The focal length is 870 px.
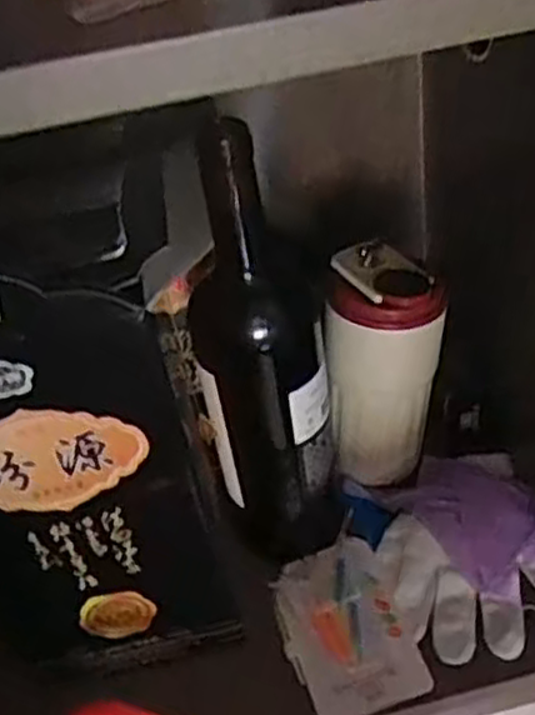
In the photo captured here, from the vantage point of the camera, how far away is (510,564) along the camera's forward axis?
0.542 meters

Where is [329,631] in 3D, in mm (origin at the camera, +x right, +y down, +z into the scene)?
(38, 168, 527)

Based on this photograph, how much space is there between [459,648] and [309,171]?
330 mm

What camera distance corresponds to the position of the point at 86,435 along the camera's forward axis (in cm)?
40.7

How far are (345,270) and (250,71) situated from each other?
1.024 ft

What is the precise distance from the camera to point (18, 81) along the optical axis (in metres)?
0.241

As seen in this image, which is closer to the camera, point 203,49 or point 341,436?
point 203,49

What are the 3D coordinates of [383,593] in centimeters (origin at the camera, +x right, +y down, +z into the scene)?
(7.3, 14.8, 54.0)

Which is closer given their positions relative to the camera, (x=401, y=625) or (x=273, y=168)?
(x=401, y=625)

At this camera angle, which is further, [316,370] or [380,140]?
[380,140]

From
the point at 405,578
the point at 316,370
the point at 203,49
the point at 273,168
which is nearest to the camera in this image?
the point at 203,49

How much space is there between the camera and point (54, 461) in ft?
1.359

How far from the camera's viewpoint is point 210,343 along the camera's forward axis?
18.61 inches

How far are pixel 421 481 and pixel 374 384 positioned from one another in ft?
0.296

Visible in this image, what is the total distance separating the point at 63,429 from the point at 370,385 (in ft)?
0.733

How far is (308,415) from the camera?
1.643ft

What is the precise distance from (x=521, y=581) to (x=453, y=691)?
0.087 meters

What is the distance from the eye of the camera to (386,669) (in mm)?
516

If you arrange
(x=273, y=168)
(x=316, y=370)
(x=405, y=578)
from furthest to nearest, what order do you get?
1. (x=273, y=168)
2. (x=405, y=578)
3. (x=316, y=370)

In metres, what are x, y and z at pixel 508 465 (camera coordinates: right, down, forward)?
(0.166, 0.075, 0.594)

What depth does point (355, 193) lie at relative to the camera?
63.0 cm

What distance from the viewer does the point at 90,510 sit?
17.46 inches

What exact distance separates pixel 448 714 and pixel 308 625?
0.320 feet
